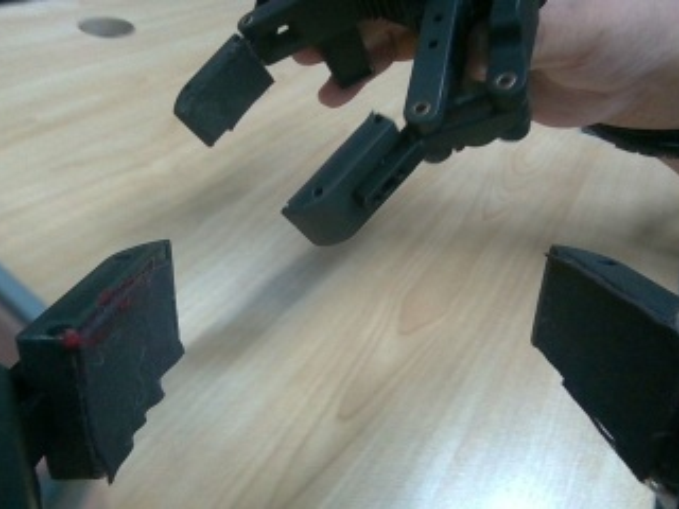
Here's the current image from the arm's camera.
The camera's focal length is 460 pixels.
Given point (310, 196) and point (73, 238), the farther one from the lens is point (73, 238).
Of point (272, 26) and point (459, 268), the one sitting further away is point (459, 268).
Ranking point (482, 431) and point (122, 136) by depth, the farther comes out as point (122, 136).
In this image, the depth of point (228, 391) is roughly 8 in.
